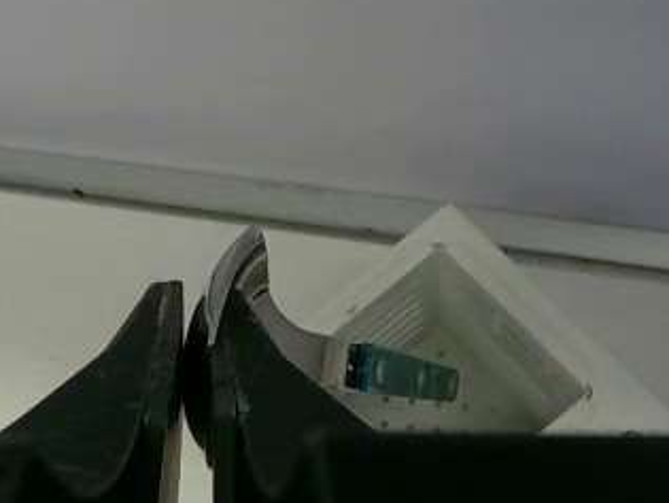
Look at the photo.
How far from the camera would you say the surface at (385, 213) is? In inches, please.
19.4 inches.
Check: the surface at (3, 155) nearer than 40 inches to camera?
Yes.
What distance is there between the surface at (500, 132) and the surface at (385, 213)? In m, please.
0.097 meters.
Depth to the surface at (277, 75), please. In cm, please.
40.1 centimeters.
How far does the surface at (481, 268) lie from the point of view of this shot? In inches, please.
13.0 inches.
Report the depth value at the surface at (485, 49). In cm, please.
35.9 centimeters.
